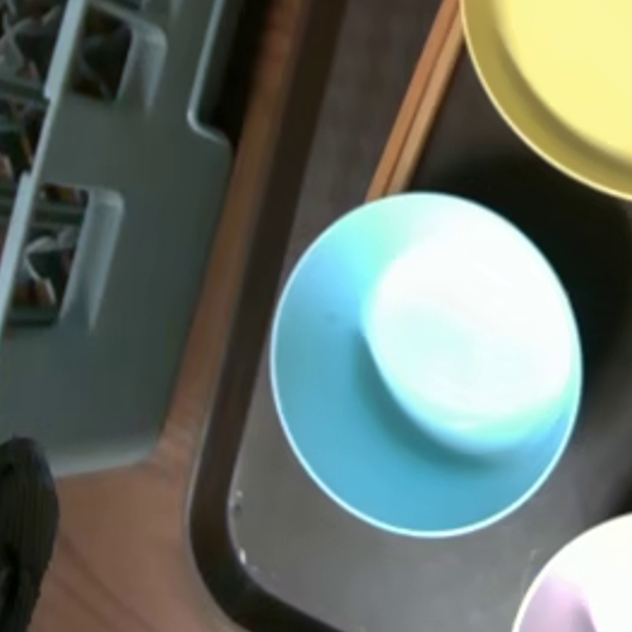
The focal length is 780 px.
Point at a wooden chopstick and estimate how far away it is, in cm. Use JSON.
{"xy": [443, 46], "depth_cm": 32.6}
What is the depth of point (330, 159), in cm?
34.8
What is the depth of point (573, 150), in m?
0.299
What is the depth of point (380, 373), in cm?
32.7
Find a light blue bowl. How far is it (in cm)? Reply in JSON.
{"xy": [431, 474], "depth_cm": 30.5}
